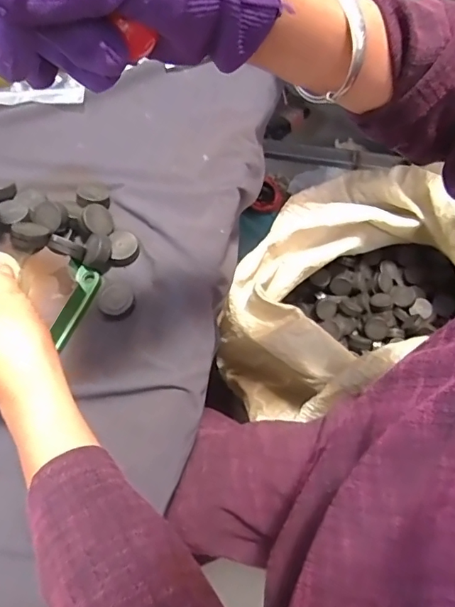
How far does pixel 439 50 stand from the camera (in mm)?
261

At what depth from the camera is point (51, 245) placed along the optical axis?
0.427 m

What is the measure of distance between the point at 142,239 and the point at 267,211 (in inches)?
18.76

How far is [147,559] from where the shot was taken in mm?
279

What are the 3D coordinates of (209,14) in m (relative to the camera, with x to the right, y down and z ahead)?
(-0.009, -0.130, 0.199)

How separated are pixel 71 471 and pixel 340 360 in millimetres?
377

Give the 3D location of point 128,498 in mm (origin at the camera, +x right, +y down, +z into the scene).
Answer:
(-61, 113, 298)

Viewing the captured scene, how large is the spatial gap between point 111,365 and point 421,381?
9.40 inches

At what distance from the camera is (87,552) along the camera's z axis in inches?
10.62

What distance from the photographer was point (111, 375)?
15.64 inches

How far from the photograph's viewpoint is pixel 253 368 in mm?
656

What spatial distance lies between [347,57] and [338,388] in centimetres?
40.0

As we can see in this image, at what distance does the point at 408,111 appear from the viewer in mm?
282

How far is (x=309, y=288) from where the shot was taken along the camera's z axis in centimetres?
74.9

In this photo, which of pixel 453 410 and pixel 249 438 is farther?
pixel 249 438

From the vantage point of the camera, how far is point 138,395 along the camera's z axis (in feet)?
1.287

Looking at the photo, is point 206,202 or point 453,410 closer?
point 453,410

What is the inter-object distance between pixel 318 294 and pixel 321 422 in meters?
0.294

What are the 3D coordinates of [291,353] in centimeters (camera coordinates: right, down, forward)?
(7.2, 5.2, 56.8)

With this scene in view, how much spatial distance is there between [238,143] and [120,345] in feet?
0.865
